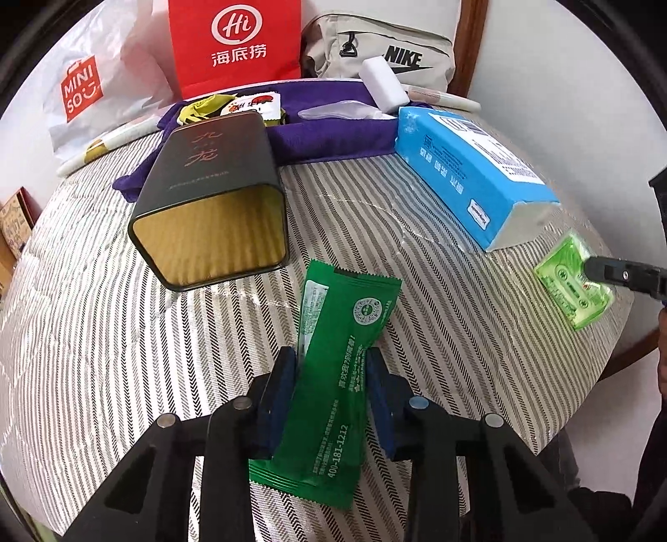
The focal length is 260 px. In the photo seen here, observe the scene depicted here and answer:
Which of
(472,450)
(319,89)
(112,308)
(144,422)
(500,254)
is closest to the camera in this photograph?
(472,450)

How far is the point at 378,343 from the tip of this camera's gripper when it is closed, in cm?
2.7

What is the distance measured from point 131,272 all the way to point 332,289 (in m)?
0.15

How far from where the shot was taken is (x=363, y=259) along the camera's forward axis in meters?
0.16

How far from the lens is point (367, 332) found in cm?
12.5

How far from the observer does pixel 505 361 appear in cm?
13.1

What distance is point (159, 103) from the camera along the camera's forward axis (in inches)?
10.91

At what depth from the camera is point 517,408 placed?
0.11m

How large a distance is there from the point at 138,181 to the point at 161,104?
10.89 inches

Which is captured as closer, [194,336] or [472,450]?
[472,450]

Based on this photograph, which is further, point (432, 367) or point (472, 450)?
point (432, 367)

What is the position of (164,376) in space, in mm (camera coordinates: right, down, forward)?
(-91, 48, 114)

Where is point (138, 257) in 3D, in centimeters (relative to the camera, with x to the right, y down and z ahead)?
(-14.9, -2.5, 15.7)

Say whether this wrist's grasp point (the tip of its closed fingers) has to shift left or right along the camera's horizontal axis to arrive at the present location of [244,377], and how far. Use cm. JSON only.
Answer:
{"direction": "left", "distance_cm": 4.3}

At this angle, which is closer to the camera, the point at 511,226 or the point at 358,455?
the point at 358,455

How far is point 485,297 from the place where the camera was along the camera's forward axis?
15.6cm

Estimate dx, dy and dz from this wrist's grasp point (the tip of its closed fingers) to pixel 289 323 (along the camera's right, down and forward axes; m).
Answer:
(-0.022, -0.016, 0.007)

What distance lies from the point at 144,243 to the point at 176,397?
0.08 metres

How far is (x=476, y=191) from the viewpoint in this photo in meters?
0.16

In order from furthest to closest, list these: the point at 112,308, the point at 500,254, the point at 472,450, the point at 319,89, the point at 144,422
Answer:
1. the point at 319,89
2. the point at 500,254
3. the point at 112,308
4. the point at 144,422
5. the point at 472,450

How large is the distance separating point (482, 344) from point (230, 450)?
0.15m

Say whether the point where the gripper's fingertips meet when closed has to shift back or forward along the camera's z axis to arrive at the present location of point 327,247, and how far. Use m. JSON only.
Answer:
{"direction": "forward", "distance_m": 0.037}

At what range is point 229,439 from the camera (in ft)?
0.20

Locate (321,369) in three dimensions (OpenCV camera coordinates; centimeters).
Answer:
(-0.4, 3.7, 11.5)

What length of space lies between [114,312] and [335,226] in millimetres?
170

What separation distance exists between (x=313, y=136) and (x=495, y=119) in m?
0.65

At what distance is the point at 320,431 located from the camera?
0.10m
